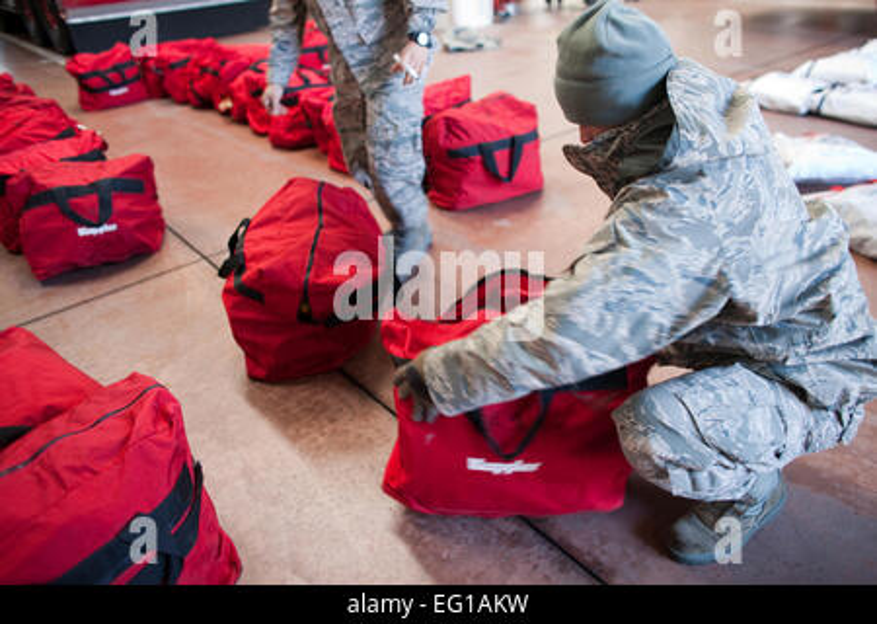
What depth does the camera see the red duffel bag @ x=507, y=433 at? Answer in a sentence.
Along the camera's viewing axis, the red duffel bag @ x=507, y=433 is 173 cm out.

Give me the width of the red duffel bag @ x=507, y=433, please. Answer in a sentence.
Measured across, the red duffel bag @ x=507, y=433 comes to 59 cm.

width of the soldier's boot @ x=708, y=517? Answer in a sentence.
The real width of the soldier's boot @ x=708, y=517 is roughly 11 cm.

